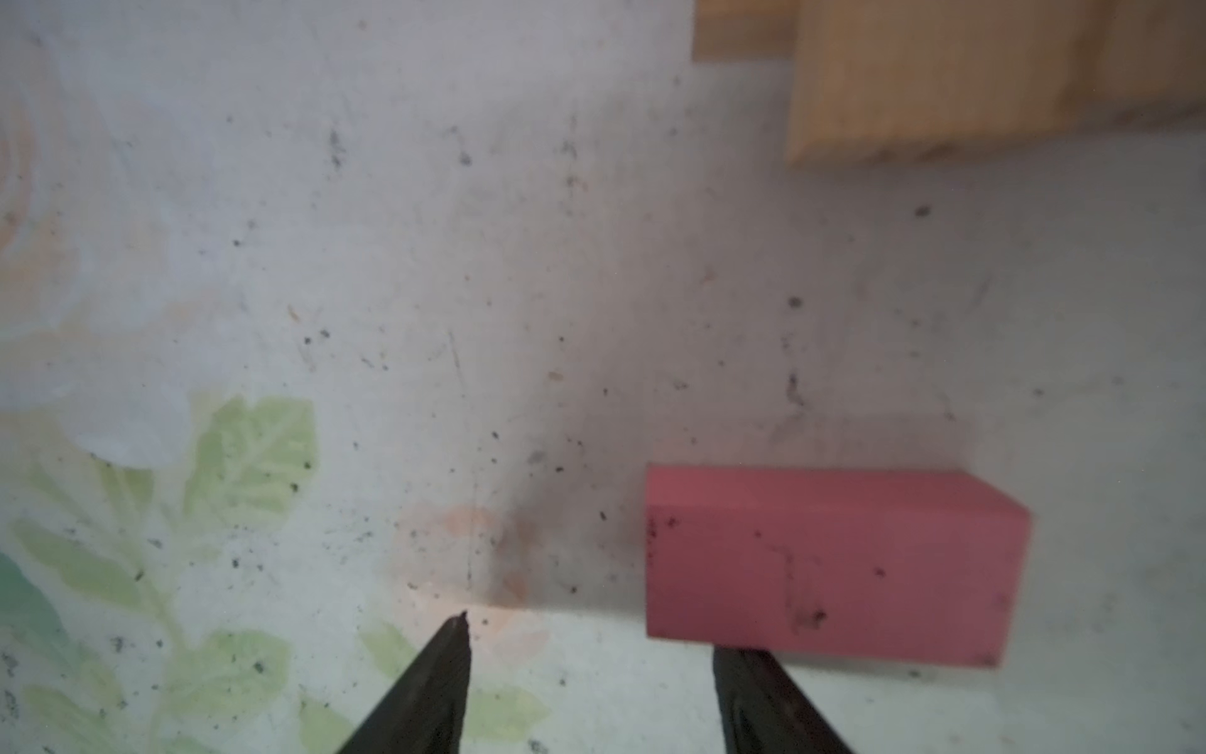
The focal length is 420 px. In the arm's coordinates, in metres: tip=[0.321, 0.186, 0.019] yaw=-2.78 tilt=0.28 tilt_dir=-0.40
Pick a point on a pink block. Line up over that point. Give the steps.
Pink block: pixel (873, 556)
Going straight down, the gripper lands at: (592, 616)
Gap right in the image ≈ 0.049 m
Gap up in the image ≈ 0.034 m
Image right, in the arm's axes = (cos(yaw), sin(yaw)) = (cos(-2.78), sin(-2.78)) = (-0.935, -0.354)
Image up, in the arm's axes = (-sin(yaw), cos(yaw)) = (0.354, -0.935)
Move = gap right · image right + gap up · image up = 0.049 · (-0.935, -0.354) + 0.034 · (0.354, -0.935) = (-0.034, -0.049) m
Target = tip + move = (0.321, 0.186) + (-0.034, -0.049) = (0.287, 0.137) m
Distance to move = √((-0.034)² + (-0.049)²) = 0.060 m
Lined up before the move (within 0.02 m)? 0.060 ≥ 0.02, so no
